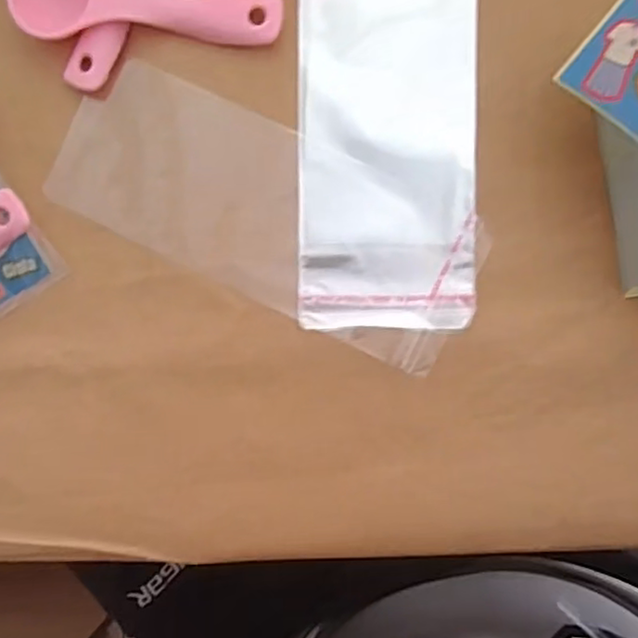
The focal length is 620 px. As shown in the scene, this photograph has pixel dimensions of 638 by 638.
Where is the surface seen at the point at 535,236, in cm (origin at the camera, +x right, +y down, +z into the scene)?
(8.6, -3.2, 25.9)

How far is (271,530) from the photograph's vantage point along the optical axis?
253 millimetres

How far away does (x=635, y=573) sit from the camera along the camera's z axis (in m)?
0.39

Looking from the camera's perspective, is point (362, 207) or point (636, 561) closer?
point (362, 207)

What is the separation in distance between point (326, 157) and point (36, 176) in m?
0.13

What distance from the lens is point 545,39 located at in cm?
26.1

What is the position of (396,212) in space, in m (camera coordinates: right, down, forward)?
(0.031, -0.043, 0.259)

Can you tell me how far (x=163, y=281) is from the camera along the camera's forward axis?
26.0 centimetres

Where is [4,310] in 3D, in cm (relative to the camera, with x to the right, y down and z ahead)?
(-13.8, -0.4, 25.9)

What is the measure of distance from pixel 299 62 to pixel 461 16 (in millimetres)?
67

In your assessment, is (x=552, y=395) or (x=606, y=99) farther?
(x=552, y=395)

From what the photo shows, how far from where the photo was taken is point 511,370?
254mm

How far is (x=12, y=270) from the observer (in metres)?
0.26

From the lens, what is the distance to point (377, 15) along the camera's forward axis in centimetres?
26.3

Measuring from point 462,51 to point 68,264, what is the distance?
0.610 ft

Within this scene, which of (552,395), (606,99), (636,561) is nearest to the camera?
(606,99)

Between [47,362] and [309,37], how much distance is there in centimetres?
17.6

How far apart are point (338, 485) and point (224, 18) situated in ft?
0.65

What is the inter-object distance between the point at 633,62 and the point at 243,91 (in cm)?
14.3

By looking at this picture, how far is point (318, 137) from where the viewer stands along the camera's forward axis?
25.8 centimetres

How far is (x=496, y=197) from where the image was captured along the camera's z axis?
257mm

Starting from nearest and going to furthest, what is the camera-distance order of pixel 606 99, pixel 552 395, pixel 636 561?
pixel 606 99, pixel 552 395, pixel 636 561

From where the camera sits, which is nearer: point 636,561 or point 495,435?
point 495,435
